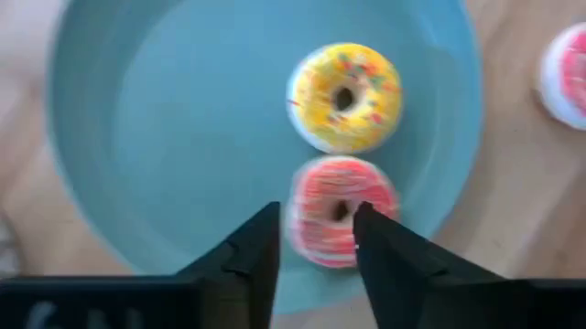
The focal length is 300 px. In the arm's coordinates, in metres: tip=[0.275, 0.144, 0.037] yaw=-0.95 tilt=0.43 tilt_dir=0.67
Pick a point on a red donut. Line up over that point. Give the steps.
Red donut: pixel (341, 210)
Going straight down, the gripper lands at: (320, 215)
Gap right in the image ≈ 0.010 m
Gap up in the image ≈ 0.002 m
Image right, in the arm's axes = (cos(yaw), sin(yaw)) = (cos(-0.95), sin(-0.95)) = (0.582, -0.813)
Image up, in the arm's axes = (-sin(yaw), cos(yaw)) = (0.813, 0.582)
Move = gap right × image right + gap up × image up = 0.010 × (0.582, -0.813) + 0.002 × (0.813, 0.582) = (0.007, -0.007) m
Target = tip + move = (0.275, 0.144) + (0.007, -0.007) = (0.282, 0.137) m
Distance to move = √(0.007² + (-0.007)²) = 0.010 m
Already lined up (within 0.02 m)? 0.010 < 0.02, so yes
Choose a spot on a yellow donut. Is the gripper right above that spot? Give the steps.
Yellow donut: pixel (345, 96)
Going straight down, the gripper lands at: (320, 215)
Gap right in the image ≈ 0.012 m
Gap up in the image ≈ 0.051 m
Image right, in the arm's axes = (cos(yaw), sin(yaw)) = (cos(-0.95), sin(-0.95)) = (0.582, -0.813)
Image up, in the arm's axes = (-sin(yaw), cos(yaw)) = (0.813, 0.582)
Move = gap right × image right + gap up × image up = 0.012 × (0.582, -0.813) + 0.051 × (0.813, 0.582) = (0.048, 0.020) m
Target = tip + move = (0.275, 0.144) + (0.048, 0.020) = (0.323, 0.164) m
Distance to move = √(0.048² + 0.020²) = 0.052 m
Lined up (within 0.02 m)? 0.052 ≥ 0.02, so no
